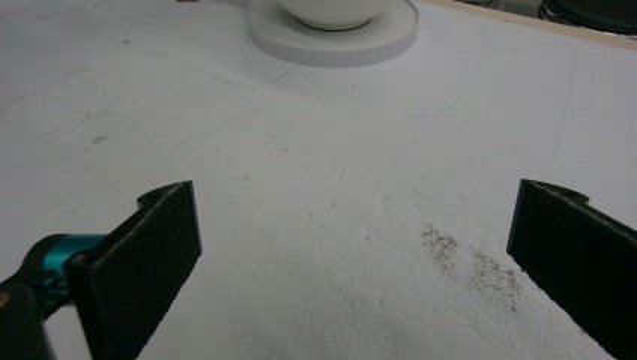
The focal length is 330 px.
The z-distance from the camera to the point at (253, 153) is 208mm.
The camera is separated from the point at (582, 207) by 73mm.
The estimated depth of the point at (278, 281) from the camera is 152mm.
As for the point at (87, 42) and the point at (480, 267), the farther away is the point at (87, 42).
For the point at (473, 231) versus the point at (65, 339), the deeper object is the point at (473, 231).
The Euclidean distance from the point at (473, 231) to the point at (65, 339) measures 188mm.
